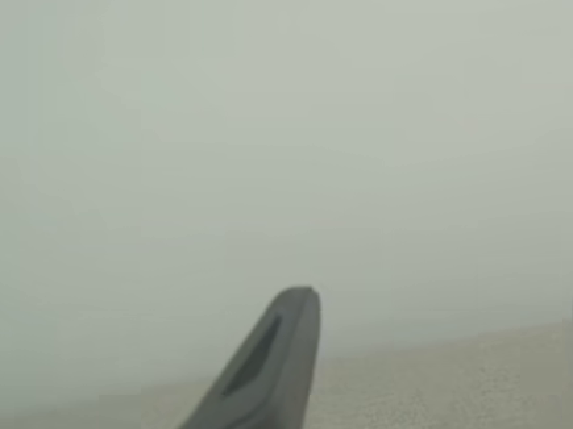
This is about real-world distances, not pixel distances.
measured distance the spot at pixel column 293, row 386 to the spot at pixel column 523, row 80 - 53 cm
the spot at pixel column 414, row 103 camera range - 56 cm
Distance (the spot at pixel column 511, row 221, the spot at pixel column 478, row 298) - 8 cm
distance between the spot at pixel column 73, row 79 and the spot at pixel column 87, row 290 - 17 cm
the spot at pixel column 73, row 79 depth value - 55 cm
